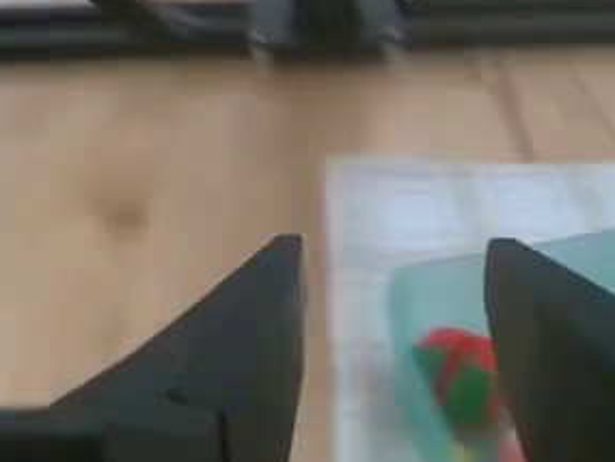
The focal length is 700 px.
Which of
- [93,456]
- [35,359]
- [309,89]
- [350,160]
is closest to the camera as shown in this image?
[93,456]

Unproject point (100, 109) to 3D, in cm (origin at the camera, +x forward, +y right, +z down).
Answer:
(51.7, -15.4, -9.2)

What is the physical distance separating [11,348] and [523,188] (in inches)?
11.95

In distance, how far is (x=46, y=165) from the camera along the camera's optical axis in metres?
0.470

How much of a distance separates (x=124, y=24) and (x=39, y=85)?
0.082 m

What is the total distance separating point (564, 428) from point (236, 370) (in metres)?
0.040

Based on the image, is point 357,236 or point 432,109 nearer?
point 357,236

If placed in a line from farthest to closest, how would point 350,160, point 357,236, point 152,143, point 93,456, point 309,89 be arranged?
1. point 309,89
2. point 152,143
3. point 350,160
4. point 357,236
5. point 93,456

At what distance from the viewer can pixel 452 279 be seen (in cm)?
28.8

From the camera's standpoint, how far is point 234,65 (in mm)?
559

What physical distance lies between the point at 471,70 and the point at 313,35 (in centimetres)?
12.9

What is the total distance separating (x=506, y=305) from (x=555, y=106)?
0.443m

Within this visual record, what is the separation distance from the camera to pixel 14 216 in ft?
1.418

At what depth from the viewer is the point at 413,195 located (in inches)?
16.66

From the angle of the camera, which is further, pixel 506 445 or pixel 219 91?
pixel 219 91

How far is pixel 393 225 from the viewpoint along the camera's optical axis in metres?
0.403

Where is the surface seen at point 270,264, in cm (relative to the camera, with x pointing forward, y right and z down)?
(9.6, -0.5, 0.4)

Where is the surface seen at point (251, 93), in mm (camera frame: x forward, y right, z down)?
(525, -42, -105)

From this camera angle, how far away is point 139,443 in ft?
0.142

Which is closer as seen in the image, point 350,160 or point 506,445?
point 506,445

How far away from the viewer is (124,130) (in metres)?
0.497

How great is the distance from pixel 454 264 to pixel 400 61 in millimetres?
302

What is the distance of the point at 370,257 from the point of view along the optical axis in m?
0.384
